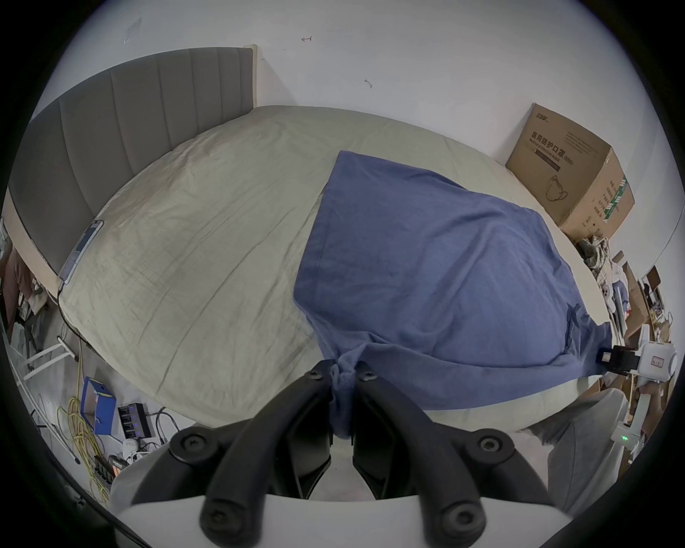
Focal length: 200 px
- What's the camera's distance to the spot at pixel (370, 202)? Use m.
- ~0.287 m
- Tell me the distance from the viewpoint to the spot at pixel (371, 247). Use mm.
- ~233 mm
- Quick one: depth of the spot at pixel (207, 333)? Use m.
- ~0.150 m
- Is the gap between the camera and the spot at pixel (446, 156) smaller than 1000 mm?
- yep
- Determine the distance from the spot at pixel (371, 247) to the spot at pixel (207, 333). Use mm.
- ~194 mm
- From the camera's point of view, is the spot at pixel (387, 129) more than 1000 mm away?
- nope
